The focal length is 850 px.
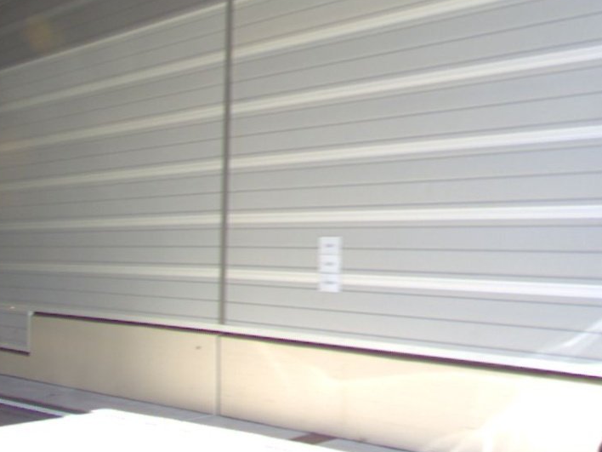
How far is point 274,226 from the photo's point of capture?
24.8 feet

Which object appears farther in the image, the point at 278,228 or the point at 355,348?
the point at 278,228

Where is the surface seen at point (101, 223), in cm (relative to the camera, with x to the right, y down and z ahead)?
(-218, -2, 963)

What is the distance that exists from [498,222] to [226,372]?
325 centimetres

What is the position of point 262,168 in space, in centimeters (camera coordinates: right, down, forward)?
(-33, -50, 773)

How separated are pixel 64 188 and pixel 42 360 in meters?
2.04

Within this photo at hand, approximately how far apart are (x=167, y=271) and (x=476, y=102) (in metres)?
3.95

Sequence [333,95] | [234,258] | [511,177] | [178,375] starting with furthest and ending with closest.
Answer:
[178,375] > [234,258] > [333,95] > [511,177]

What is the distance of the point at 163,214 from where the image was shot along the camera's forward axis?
8797 millimetres

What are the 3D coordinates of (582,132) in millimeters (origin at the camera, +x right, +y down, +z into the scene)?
(1833, -591, 5414)

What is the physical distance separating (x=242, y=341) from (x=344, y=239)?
61.4 inches

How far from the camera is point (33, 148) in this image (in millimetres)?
10841

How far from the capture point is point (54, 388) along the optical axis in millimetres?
10253

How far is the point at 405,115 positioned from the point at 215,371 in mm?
3122

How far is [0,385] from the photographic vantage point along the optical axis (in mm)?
10647

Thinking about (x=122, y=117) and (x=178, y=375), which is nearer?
(x=178, y=375)

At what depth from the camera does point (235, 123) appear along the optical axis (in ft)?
26.5

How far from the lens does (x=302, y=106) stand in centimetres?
738

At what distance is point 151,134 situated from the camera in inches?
356

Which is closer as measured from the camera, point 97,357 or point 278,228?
point 278,228

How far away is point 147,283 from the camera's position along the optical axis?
8.95m

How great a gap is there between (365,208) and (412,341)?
1.12 meters

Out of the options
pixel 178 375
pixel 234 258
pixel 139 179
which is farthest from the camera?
pixel 139 179
